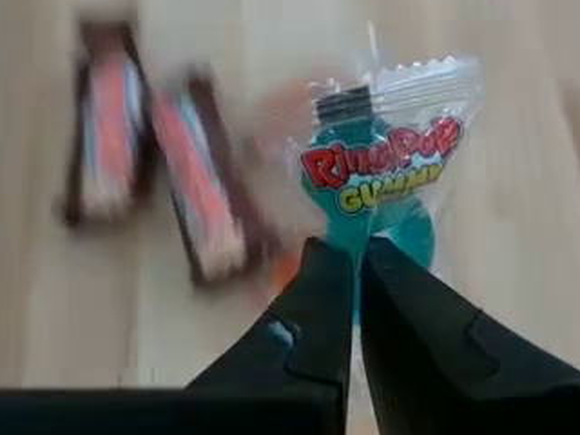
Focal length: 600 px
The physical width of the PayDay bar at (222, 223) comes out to 2.4 cm.
